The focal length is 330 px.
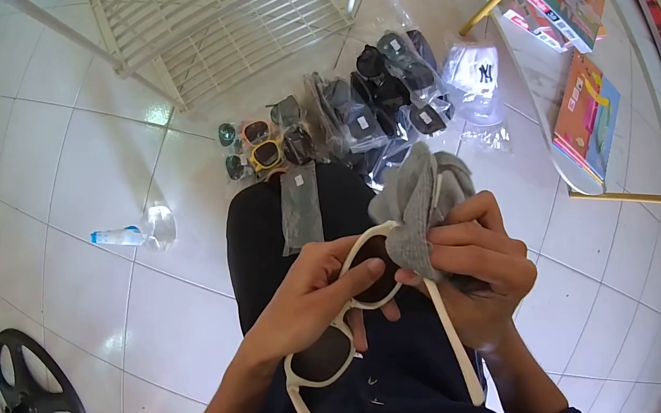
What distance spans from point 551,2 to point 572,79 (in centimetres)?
20.4

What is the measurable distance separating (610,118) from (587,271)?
1.382 feet

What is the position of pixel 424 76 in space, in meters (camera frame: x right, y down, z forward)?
(0.173, -0.247, 0.567)

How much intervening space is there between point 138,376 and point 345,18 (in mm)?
944

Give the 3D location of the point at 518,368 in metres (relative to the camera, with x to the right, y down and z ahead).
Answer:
(0.149, 0.123, 0.203)

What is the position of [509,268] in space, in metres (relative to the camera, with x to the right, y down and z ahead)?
(0.098, 0.032, 0.158)

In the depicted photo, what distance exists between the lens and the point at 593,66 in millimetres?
539

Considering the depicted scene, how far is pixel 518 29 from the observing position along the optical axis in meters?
0.52

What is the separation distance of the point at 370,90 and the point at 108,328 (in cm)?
78.3

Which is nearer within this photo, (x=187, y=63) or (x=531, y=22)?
(x=531, y=22)

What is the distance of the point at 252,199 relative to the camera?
1.839 feet

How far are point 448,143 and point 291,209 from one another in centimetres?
36.3

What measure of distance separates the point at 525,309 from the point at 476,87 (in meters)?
0.54

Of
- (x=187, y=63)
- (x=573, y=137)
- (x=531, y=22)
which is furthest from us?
(x=187, y=63)

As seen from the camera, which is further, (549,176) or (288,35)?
(549,176)

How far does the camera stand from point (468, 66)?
0.59 m

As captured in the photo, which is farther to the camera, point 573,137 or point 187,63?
point 187,63

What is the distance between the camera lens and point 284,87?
2.018 ft

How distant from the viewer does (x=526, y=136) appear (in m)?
0.67

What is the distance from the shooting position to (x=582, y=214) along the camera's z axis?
2.267 ft

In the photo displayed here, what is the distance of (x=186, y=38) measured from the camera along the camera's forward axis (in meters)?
0.59

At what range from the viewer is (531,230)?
67.7 centimetres

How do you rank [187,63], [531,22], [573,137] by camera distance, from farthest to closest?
[187,63] → [573,137] → [531,22]
